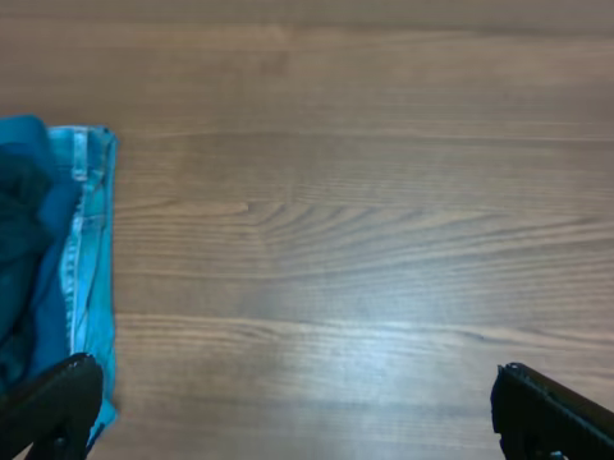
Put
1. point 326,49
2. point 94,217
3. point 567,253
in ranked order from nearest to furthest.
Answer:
point 94,217, point 567,253, point 326,49

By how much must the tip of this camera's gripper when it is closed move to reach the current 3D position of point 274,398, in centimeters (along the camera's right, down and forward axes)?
(-2.7, 11.9, 28.0)

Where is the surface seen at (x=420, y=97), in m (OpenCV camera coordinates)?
(0.134, -0.157, 0.494)

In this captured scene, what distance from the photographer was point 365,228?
435 mm

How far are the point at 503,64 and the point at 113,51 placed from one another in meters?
0.485

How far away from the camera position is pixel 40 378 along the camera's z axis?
0.076 m

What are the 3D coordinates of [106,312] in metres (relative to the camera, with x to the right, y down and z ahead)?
(-0.191, 0.079, 0.391)

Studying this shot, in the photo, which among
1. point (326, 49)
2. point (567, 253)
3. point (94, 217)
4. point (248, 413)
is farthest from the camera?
point (326, 49)

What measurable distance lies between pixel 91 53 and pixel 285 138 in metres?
0.276

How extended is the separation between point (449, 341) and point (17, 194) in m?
0.407

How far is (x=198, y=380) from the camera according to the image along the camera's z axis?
1.246 ft

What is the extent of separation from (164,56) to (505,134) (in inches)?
16.54

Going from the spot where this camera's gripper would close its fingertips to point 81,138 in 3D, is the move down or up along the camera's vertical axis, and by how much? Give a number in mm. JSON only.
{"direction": "up", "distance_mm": 121}

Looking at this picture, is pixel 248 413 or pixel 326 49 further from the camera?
pixel 326 49

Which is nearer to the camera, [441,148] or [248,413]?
[248,413]

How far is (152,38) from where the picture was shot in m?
0.521

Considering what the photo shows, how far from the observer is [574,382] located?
38.5cm

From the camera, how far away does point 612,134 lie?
1.574ft

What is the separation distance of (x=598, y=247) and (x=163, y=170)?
1.536 ft

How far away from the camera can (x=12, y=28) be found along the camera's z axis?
1.722ft

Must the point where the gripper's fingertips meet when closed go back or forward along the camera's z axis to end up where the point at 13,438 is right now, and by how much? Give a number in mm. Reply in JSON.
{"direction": "back", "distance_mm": 28}

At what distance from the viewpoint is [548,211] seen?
44.5 centimetres

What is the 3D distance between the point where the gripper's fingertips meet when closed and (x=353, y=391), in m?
0.309

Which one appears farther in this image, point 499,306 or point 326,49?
point 326,49

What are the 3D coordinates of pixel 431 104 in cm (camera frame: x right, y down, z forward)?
(14.7, -14.8, 49.1)

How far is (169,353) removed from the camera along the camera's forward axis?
38.8 cm

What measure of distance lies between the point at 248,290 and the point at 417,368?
0.578 feet
